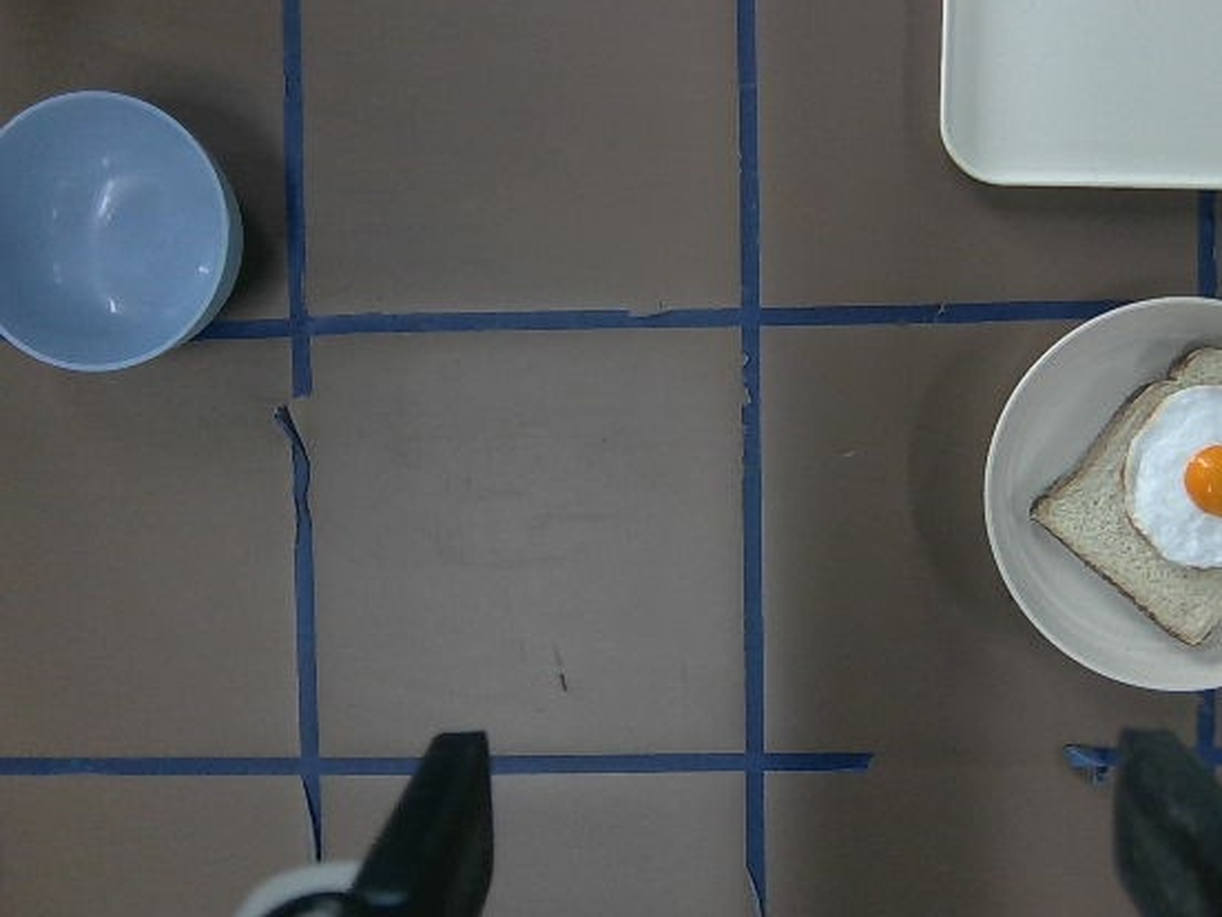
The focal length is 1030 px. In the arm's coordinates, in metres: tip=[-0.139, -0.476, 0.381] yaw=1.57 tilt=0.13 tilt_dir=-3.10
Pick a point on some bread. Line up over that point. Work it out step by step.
Bread: at (1187, 601)
Spot straight below the gripper: (749, 510)
Gap right in the picture ≈ 0.221 m
Gap up in the picture ≈ -0.049 m
Picture right, in the arm's axes = (cos(yaw), sin(yaw)) = (cos(1.57), sin(1.57)) = (0.001, 1.000)
Picture up, in the arm's axes = (-sin(yaw), cos(yaw)) = (-1.000, 0.001)
Move = gap right × picture right + gap up × picture up = 0.221 × (0.001, 1.000) + (-0.049) × (-1.000, 0.001) = (0.049, 0.221) m
Target = tip + move = (-0.139, -0.476) + (0.049, 0.221) = (-0.090, -0.255) m
Distance to move = √(0.049² + 0.221²) = 0.226 m
Already lined up (within 0.02 m)? 0.226 ≥ 0.02, so no
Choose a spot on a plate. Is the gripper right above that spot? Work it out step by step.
Plate: at (1119, 351)
Spot straight below the gripper: (749, 510)
Gap right in the picture ≈ 0.192 m
Gap up in the picture ≈ 0.079 m
Picture right, in the arm's axes = (cos(yaw), sin(yaw)) = (cos(1.57), sin(1.57)) = (0.001, 1.000)
Picture up, in the arm's axes = (-sin(yaw), cos(yaw)) = (-1.000, 0.001)
Move = gap right × picture right + gap up × picture up = 0.192 × (0.001, 1.000) + 0.079 × (-1.000, 0.001) = (-0.079, 0.192) m
Target = tip + move = (-0.139, -0.476) + (-0.079, 0.192) = (-0.218, -0.284) m
Distance to move = √((-0.079)² + 0.192²) = 0.208 m
Lined up (within 0.02 m)? 0.208 ≥ 0.02, so no
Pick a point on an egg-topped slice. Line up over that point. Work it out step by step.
Egg-topped slice: at (1218, 479)
Spot straight below the gripper: (749, 510)
Gap right in the picture ≈ 0.232 m
Gap up in the picture ≈ 0.013 m
Picture right, in the arm's axes = (cos(yaw), sin(yaw)) = (cos(1.57), sin(1.57)) = (0.001, 1.000)
Picture up, in the arm's axes = (-sin(yaw), cos(yaw)) = (-1.000, 0.001)
Move = gap right × picture right + gap up × picture up = 0.232 × (0.001, 1.000) + 0.013 × (-1.000, 0.001) = (-0.013, 0.232) m
Target = tip + move = (-0.139, -0.476) + (-0.013, 0.232) = (-0.152, -0.244) m
Distance to move = √((-0.013)² + 0.232²) = 0.232 m
Already lined up (within 0.02 m)? 0.232 ≥ 0.02, so no
